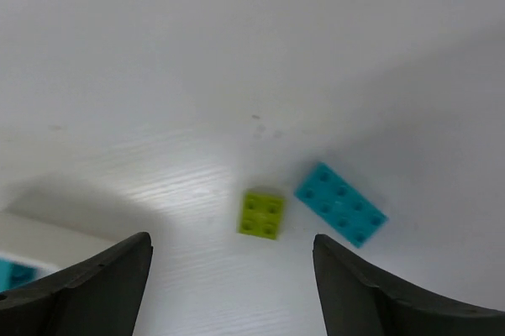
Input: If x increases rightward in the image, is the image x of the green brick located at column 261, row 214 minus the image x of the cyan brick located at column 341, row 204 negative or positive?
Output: Negative.
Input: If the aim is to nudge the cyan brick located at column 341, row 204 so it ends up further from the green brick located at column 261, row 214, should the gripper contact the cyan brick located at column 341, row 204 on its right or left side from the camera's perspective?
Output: Left.
